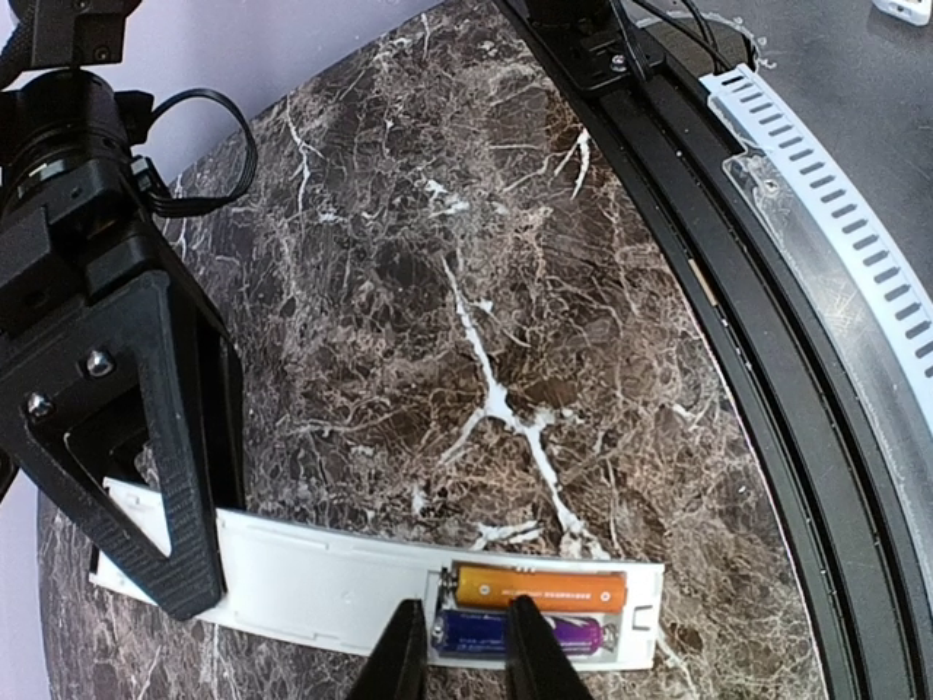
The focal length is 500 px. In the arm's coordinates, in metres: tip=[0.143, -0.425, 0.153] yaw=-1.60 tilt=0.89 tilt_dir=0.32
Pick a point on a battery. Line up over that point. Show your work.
Battery: pixel (481, 586)
Going straight down, the gripper lands at: (583, 575)
Gap right in the image ≈ -0.002 m
Gap up in the image ≈ 0.006 m (as if seen from straight overhead; perspective puts the point's pixel below the landing spot)
Image right, in the arm's axes = (cos(yaw), sin(yaw)) = (cos(-1.60), sin(-1.60)) = (-0.029, -1.000)
Image up, in the arm's axes = (-sin(yaw), cos(yaw)) = (1.000, -0.029)
Move = gap right × image right + gap up × image up = -0.002 × (-0.029, -1.000) + 0.006 × (1.000, -0.029) = (0.006, 0.002) m
Target = tip + move = (0.143, -0.425) + (0.006, 0.002) = (0.149, -0.423) m
Distance to move = √(0.006² + 0.002²) = 0.006 m
Lined up before moving (within 0.02 m)? 0.006 < 0.02, so yes
